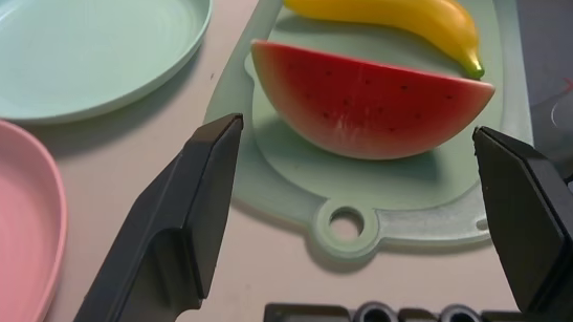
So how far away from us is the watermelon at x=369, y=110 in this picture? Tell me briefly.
22.8 cm.
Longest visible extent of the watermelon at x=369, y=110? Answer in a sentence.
I'd say 11.2 cm.
